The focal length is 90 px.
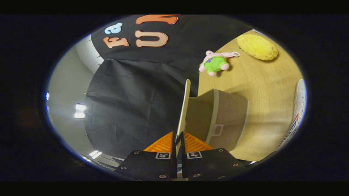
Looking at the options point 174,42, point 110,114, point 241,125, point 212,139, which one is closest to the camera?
point 212,139

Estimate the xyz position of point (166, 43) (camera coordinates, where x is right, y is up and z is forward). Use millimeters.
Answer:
(-91, 571, 614)

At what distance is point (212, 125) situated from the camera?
0.616 ft

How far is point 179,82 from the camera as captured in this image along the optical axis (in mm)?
1021

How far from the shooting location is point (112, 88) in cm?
76.7

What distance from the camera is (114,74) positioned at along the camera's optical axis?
796 mm

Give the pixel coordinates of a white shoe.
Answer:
(299,108)

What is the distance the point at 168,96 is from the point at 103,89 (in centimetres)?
76.3

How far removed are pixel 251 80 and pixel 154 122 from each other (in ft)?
2.960

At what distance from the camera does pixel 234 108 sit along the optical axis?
0.212 m

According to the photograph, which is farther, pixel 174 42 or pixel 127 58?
pixel 127 58

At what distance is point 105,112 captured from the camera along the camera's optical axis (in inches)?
27.70

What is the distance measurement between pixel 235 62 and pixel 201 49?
16.91 inches

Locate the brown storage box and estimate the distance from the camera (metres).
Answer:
[226,117], 0.201 metres

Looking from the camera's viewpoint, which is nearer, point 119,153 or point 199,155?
point 199,155

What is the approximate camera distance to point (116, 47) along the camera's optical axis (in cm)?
59.2

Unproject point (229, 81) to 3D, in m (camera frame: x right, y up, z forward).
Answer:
(0.248, 0.108, 0.361)

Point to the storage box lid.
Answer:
(185, 106)

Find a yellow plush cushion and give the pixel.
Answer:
[258, 47]

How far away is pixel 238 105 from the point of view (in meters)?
0.220

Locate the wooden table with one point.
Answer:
(261, 87)
